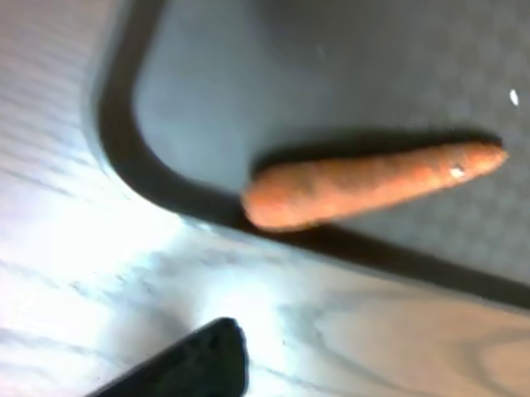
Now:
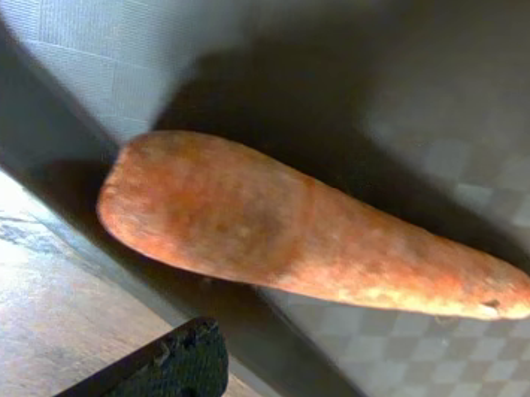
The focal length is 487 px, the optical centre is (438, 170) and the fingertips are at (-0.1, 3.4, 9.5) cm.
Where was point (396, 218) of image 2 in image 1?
[373, 154]
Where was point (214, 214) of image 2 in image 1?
[286, 198]
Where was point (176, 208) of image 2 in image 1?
[273, 204]
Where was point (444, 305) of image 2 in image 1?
[428, 183]
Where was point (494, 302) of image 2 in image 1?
[458, 166]
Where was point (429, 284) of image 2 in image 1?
[410, 177]
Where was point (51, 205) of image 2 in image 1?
[234, 228]
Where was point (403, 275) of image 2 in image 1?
[392, 180]
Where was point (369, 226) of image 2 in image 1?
[358, 165]
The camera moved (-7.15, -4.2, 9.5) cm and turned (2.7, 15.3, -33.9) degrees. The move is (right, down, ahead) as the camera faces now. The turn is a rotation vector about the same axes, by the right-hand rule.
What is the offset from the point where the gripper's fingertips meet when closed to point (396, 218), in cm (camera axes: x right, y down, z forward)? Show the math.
Same point in image 1: (373, 154)
Lens distortion: small
Corrected for the turn = (373, 154) rotated by (-2.7, -15.3, 33.9) degrees = (256, 100)
Parallax in x = 256 - 396 = -140 px
Pixels from centre = 256 - 438 = -182 px
Depth = (focal length * move right - pixels from centre * move ahead) / parallax = (487 * (-7.15) - (-182) * 9.5) / (-140) = (-3482.05 - (-1729)) / (-140) = -1753.05 / (-140) = 12.5 cm
Right of the camera = (x - centre x) * depth / focal length = (396 - 438) * 12.5 / 487 = -1.1 cm
Down from the camera = (y - centre y) * depth / focal length = (218 - 170) * 12.5 / 487 = 1.2 cm
Offset = (right, down, depth) - fingertips = (-1.1, 1.2, 12.5) - (-0.1, 3.4, 9.5) = (-1.0, -2.2, 3.0) cm
Between the fingers? no
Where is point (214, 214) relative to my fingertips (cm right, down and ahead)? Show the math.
Same point in image 1: (286, 198)
Lens distortion: small
Corrected for the turn = (286, 198) rotated by (-2.7, -15.3, 33.9) degrees = (139, 83)
Parallax in y = 83 - 214 = -131 px
Pixels from centre = 83 - 170 = -87 px
Depth = (focal length * move down - pixels from centre * move ahead) / parallax = (487 * (-4.2) - (-87) * 9.5) / (-131) = (-2045.4 - (-826.5)) / (-131) = -1218.9 / (-131) = 9.3 cm
Right of the camera = (x - centre x) * depth / focal length = (214 - 438) * 9.3 / 487 = -4.3 cm
Down from the camera = (y - centre y) * depth / focal length = (214 - 170) * 9.3 / 487 = 0.8 cm
Offset = (right, down, depth) - fingertips = (-4.3, 0.8, 9.3) - (-0.1, 3.4, 9.5) = (-4.2, -2.6, -0.2) cm
Between the fingers? no
